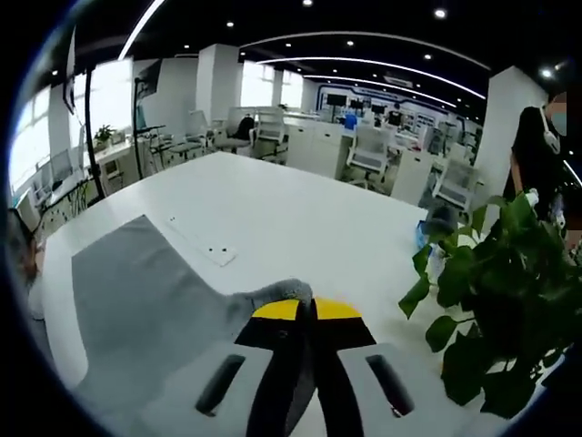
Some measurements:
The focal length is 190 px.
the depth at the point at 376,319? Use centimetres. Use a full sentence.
The distance from the camera to the point at 376,319 is 29.7 centimetres.
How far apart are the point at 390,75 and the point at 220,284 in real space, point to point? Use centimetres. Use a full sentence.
The segment joining the point at 390,75 and the point at 220,284 has a length of 683.8 centimetres.
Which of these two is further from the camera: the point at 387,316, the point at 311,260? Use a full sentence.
Looking at the point at 387,316 and the point at 311,260, the one further back is the point at 311,260.
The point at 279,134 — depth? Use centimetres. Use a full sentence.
The picture puts the point at 279,134 at a depth of 265.1 centimetres.
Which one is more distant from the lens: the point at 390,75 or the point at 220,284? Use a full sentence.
Ranking the point at 390,75 and the point at 220,284 by depth, the farther comes out as the point at 390,75.
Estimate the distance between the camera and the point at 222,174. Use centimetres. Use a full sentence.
Relative to the camera, the point at 222,174 sits at a depth of 78.9 centimetres.
